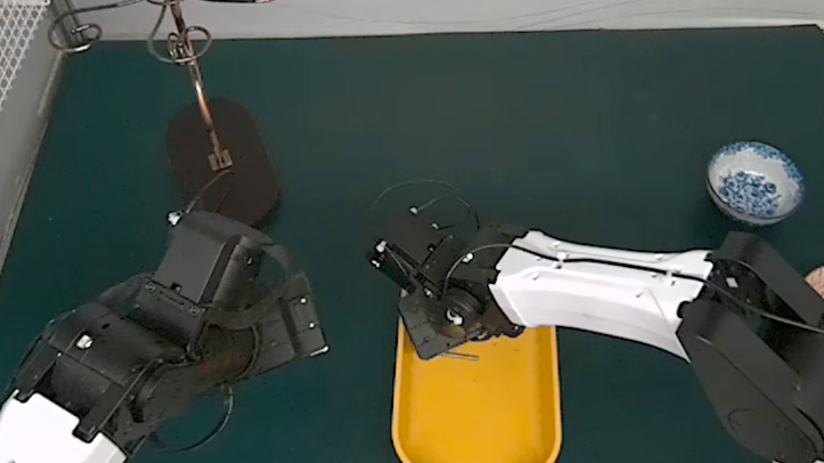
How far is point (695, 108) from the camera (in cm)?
116.9
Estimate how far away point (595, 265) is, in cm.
61.7
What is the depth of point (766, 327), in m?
0.57
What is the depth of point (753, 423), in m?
0.53
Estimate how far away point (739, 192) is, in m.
1.06
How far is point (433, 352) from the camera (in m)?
0.84
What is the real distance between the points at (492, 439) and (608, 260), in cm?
34.4
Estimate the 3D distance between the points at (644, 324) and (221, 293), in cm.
28.6
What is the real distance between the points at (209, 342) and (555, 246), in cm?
26.9
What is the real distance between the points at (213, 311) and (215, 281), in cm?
2.2
